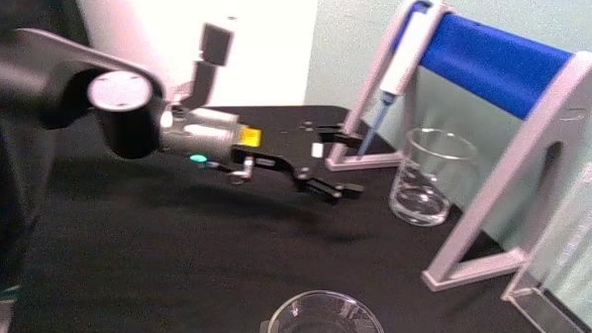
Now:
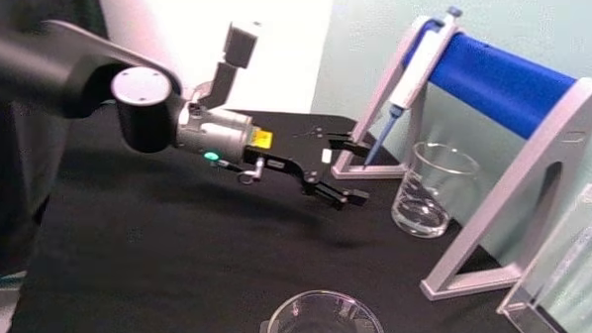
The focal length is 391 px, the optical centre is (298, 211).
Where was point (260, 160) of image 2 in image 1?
[249, 159]
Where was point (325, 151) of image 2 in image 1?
[315, 145]
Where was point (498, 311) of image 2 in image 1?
[503, 298]
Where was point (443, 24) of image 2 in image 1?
[430, 4]
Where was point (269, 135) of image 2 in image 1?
[257, 132]
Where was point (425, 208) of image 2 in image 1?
[424, 196]
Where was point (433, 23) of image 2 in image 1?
[420, 4]
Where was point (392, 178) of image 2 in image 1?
[388, 167]
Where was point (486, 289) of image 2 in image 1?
[490, 276]
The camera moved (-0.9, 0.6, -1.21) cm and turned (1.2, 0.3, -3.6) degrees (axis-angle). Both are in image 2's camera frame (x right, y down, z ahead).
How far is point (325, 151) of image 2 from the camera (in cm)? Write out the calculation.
In image 1: (315, 145)
Lens distortion: small
Corrected for the turn = (315, 145) rotated by (-1.2, -0.3, 3.6) degrees = (317, 155)
Shift in x = 317 - 325 = -8 px, too small to triangulate
Estimated depth ≈ 45.4 cm
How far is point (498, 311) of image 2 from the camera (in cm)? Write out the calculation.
In image 1: (503, 298)
Lens distortion: small
Corrected for the turn = (503, 298) rotated by (-1.2, -0.3, 3.6) degrees = (495, 319)
Shift in y = 319 - 311 = 8 px, too small to triangulate
Estimated depth ≈ 47.3 cm
